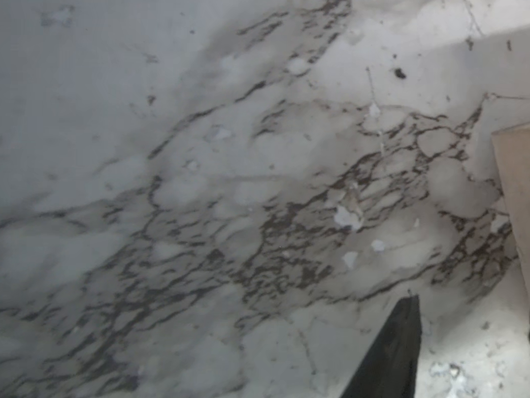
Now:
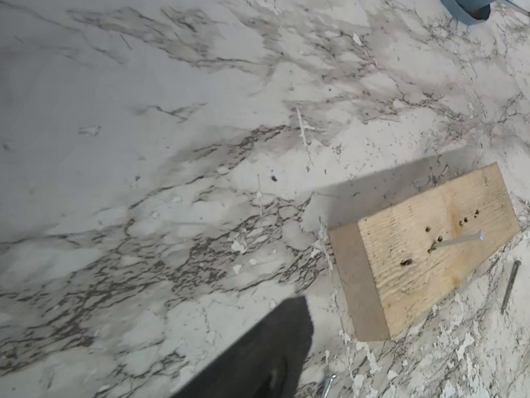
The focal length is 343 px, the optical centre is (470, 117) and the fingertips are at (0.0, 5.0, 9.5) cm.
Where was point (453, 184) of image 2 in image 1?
out of view
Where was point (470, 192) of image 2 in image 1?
out of view
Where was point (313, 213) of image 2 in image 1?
[489, 139]
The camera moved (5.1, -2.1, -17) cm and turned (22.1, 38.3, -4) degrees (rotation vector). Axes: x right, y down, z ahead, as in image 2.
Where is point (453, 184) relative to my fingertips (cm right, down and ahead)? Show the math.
Same point in image 1: out of view, so can't triangulate
Depth ≈ 33.0 cm
Right of the camera ≈ -1.6 cm
Down from the camera ≈ 6.0 cm
Offset = (right, down, depth) − fingertips = (-1.6, 6.0, 33.0) − (0.0, 5.0, 9.5) = (-1.6, 1.0, 23.5) cm
Between the fingers? no
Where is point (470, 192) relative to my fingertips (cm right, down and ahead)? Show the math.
Same point in image 1: out of view, so can't triangulate
Depth ≈ 34.5 cm
Right of the camera ≈ 0.0 cm
Down from the camera ≈ 7.0 cm
Offset = (right, down, depth) − fingertips = (0.0, 7.0, 34.5) − (0.0, 5.0, 9.5) = (0.0, 2.0, 25.0) cm
Between the fingers? no
